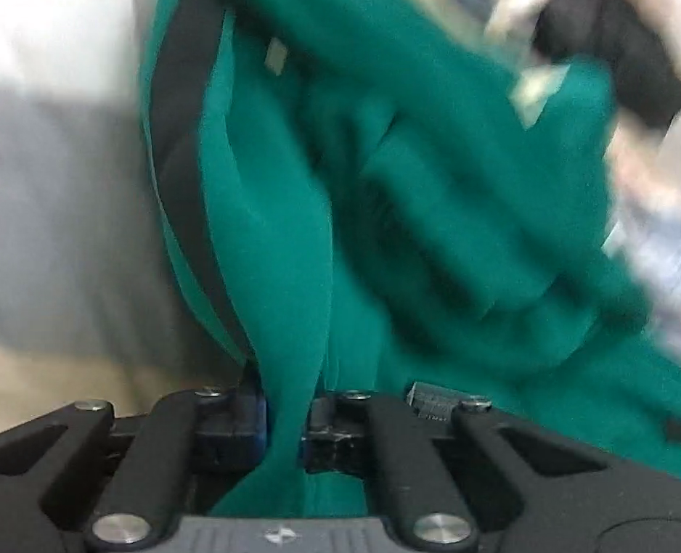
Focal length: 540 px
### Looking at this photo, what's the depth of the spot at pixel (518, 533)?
6.1 cm, roughly.

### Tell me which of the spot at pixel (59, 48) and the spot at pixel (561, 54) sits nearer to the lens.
The nearer one is the spot at pixel (59, 48).

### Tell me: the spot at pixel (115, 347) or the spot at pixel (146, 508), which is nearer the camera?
Should be the spot at pixel (146, 508).

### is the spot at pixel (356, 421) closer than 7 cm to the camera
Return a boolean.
false

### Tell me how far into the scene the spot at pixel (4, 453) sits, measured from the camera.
7.2 cm from the camera.

